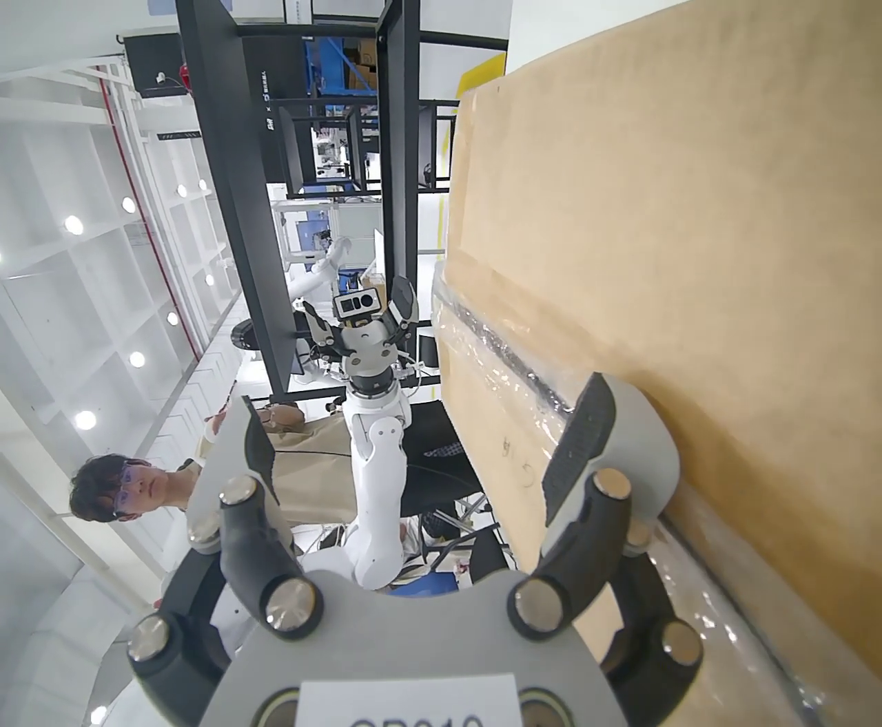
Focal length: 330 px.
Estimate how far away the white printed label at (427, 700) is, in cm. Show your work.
Actual span ~ 3.0 cm
Edge pixels: (299, 700), (518, 700)
Span in pixels = 518 - 299 = 219 px
Depth = focal length * actual span / span in pixels = 330 * 3.0 / 219 = 4.5 cm
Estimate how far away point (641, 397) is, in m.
0.083
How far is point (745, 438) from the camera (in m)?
0.072
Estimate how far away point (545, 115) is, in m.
0.122
